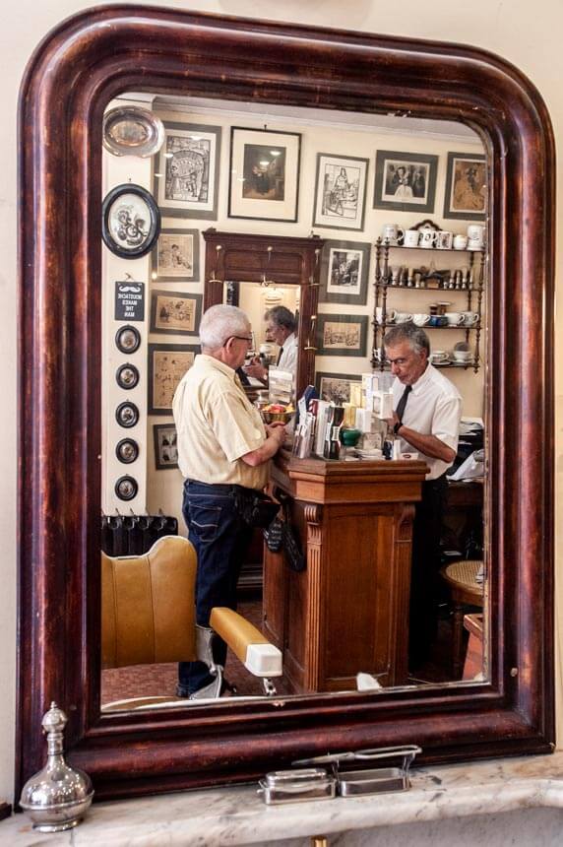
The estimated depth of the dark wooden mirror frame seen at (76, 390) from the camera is 176 centimetres.
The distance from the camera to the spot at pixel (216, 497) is 188 centimetres.
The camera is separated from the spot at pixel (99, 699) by 178 centimetres.
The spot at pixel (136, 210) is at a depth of 179 centimetres.
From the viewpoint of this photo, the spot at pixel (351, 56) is 185 centimetres away.
